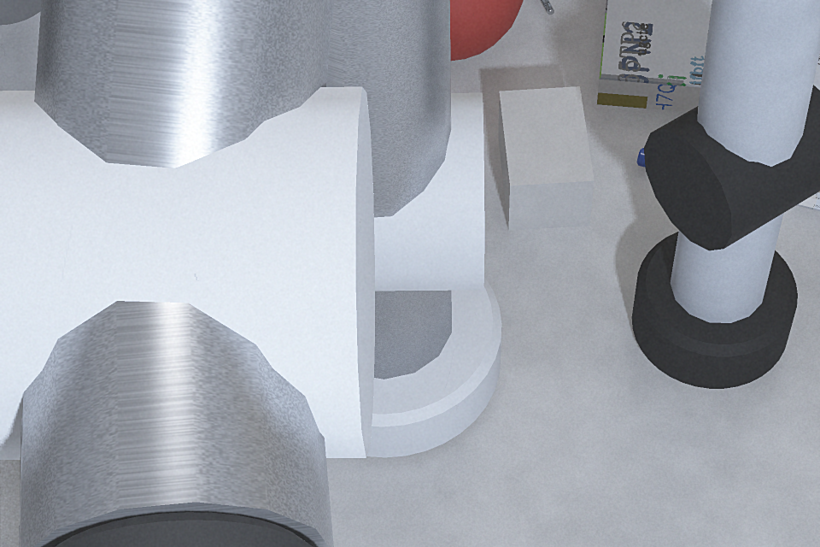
Q1. Camera distance of the point at x=685, y=30 (centimetres)?
A1. 90.1

Q2. Order the point at x=737, y=237 and the point at x=114, y=116 by distance to the camera: which is closest?
A2. point at x=114, y=116

Q3. Along the viewing direction, how far away is the point at x=7, y=319 (centimetres)?
A3. 34.2

Q4. Camera distance of the point at x=198, y=67 (centimetres)?
A4. 34.4

Q5. Tell me the distance between the camera and the point at x=191, y=377. In centimetres, please.
A5. 33.1

